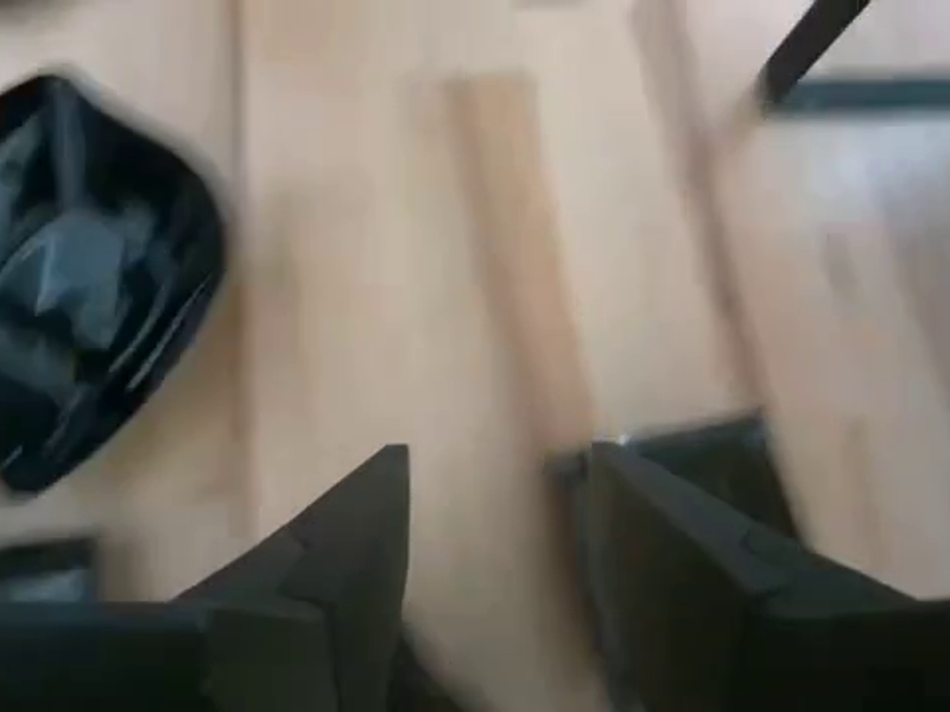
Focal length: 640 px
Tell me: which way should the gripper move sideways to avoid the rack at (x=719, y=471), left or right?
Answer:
left
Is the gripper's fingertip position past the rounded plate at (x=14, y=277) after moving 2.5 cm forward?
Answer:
no
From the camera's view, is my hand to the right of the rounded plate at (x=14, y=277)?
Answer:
yes
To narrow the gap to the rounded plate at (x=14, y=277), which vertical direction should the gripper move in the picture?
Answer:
up
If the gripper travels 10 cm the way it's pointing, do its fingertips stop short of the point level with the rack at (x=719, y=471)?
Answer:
no
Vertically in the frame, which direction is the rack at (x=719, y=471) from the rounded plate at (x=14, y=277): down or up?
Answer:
down
